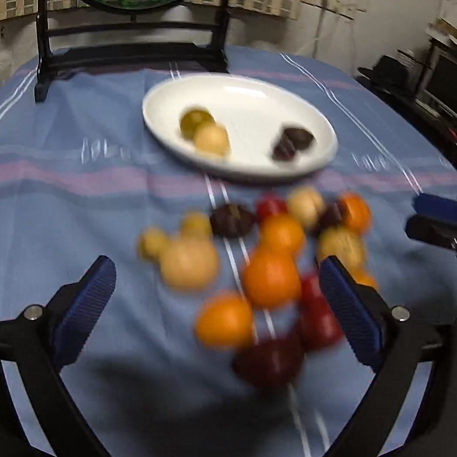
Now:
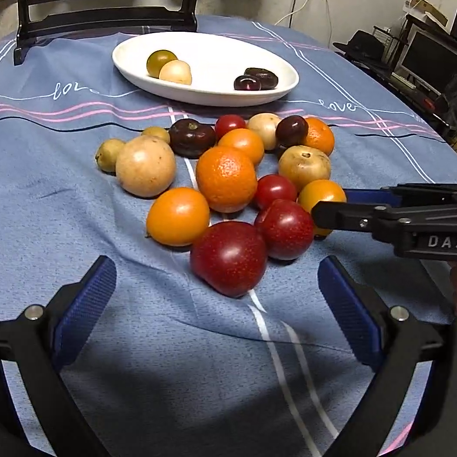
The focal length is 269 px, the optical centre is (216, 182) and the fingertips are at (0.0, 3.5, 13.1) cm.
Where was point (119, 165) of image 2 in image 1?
[164, 266]
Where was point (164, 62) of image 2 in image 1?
[199, 124]
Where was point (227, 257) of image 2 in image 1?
[271, 369]
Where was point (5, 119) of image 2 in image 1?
[30, 184]
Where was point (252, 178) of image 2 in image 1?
[296, 284]
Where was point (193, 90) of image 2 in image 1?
[232, 165]
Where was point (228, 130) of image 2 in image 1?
[269, 217]
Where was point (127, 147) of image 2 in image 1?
[172, 249]
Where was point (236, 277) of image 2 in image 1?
[277, 383]
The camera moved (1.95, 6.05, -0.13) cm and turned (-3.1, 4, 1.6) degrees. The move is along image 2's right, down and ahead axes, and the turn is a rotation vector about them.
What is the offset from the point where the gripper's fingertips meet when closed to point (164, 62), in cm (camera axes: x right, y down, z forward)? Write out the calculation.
Same point in image 1: (199, 124)
Lens distortion: too large to triangulate
Depth ≈ 29.1 cm
Right of the camera ≈ -6.1 cm
Down from the camera ≈ -14.1 cm
Offset = (right, down, depth) − fingertips = (-6.1, -14.1, 29.1) − (0.0, 3.5, 13.1) = (-6.1, -17.6, 16.0) cm
Between the fingers? no
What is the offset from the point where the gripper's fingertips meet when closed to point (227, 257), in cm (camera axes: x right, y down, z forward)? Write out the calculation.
Same point in image 1: (271, 369)
Lens distortion: too large to triangulate
Depth ≈ 12.9 cm
Right of the camera = (x − centre x) × depth ÷ focal length = (227 − 216) × 12.9 ÷ 269 = 0.5 cm
Down from the camera = (y − centre y) × depth ÷ focal length = (257 − 182) × 12.9 ÷ 269 = 3.6 cm
Offset = (right, down, depth) − fingertips = (0.5, 3.6, 12.9) − (0.0, 3.5, 13.1) = (0.5, 0.1, -0.2) cm
Between the fingers? yes
